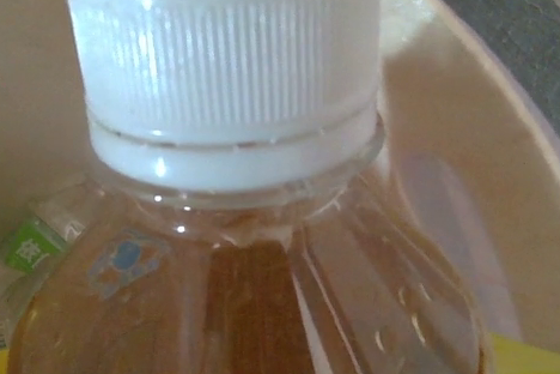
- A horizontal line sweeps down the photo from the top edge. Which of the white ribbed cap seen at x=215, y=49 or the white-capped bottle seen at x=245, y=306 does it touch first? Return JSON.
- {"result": "the white ribbed cap"}
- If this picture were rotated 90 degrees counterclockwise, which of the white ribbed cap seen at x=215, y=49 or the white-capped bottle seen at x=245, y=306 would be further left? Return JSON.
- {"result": "the white ribbed cap"}
